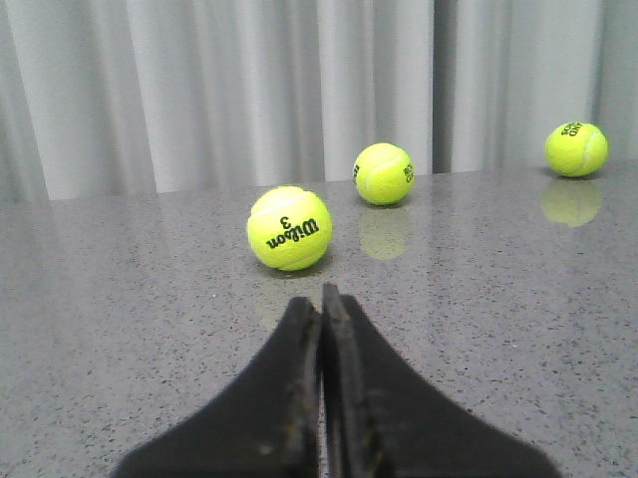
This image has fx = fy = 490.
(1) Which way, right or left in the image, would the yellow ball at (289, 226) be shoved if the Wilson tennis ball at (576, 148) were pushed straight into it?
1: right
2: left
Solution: 2: left
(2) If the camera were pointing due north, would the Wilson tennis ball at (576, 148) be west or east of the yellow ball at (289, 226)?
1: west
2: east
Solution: 2: east
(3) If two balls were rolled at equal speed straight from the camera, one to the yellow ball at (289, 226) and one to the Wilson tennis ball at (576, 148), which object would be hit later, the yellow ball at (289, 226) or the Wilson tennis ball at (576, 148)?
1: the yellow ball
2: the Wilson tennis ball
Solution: 2: the Wilson tennis ball
